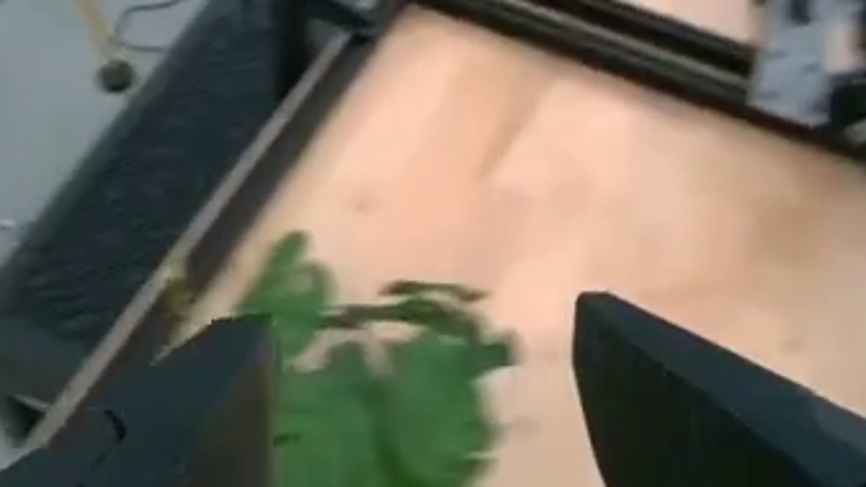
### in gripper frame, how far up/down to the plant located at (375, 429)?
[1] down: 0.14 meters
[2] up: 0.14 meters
[1] down: 0.14 meters

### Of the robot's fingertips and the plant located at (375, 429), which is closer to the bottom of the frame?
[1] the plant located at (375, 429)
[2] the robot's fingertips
[1] the plant located at (375, 429)

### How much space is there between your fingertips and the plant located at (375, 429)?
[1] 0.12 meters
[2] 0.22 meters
[2] 0.22 meters

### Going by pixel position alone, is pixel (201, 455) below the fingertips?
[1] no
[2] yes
[2] yes

